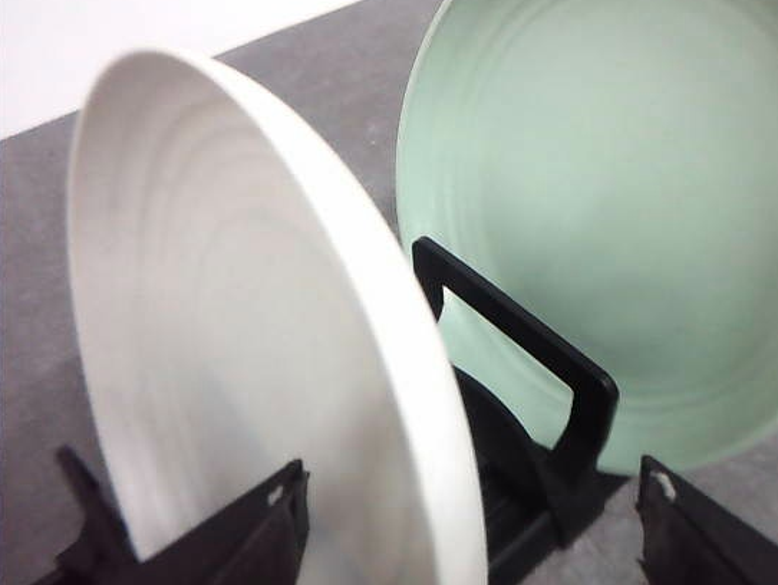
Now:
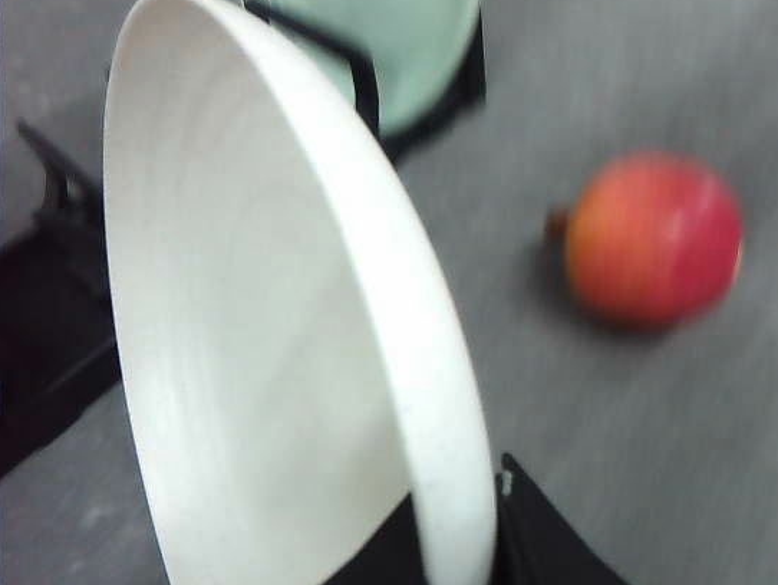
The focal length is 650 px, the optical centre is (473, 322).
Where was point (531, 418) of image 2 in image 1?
out of view
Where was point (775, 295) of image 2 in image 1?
out of view
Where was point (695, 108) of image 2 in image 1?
out of view
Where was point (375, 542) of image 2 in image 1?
on the gripper
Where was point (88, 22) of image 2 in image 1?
hidden
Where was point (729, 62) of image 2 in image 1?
out of view
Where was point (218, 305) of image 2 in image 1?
out of view
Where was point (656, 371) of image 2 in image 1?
out of view
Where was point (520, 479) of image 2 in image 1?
on the gripper
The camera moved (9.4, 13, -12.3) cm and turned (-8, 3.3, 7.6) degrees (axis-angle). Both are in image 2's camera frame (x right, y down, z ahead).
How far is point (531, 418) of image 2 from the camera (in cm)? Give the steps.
Match in image 1: out of view, so can't triangulate
Estimated depth ~ 30.7 cm
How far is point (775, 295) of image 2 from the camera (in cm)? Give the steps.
Match in image 1: out of view, so can't triangulate
Estimated depth ~ 33.6 cm
